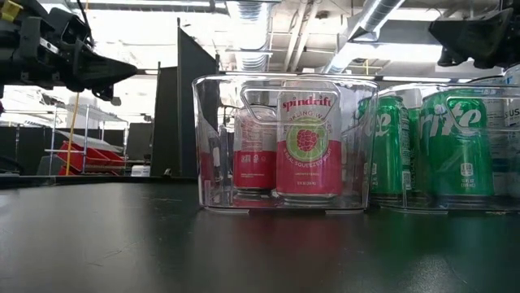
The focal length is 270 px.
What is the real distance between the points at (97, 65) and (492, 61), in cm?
55.8
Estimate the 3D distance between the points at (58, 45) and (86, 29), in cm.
6.3
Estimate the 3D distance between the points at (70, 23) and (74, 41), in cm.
3.0
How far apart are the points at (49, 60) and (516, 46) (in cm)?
58.8
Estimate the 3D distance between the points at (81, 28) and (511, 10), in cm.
58.4
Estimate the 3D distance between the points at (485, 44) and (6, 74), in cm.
65.1
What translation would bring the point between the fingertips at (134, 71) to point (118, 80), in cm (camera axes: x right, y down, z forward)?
-2.4, 1.4, -0.1
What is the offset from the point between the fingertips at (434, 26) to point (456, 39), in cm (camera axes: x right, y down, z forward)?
2.2, 2.2, -1.0
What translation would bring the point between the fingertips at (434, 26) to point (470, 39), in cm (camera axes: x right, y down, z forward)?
3.8, 2.3, -1.4
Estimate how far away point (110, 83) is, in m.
0.405
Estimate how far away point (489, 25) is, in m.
0.332
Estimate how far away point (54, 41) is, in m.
0.375
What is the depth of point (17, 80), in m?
0.385
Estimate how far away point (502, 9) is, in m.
0.366
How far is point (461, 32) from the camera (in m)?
0.341
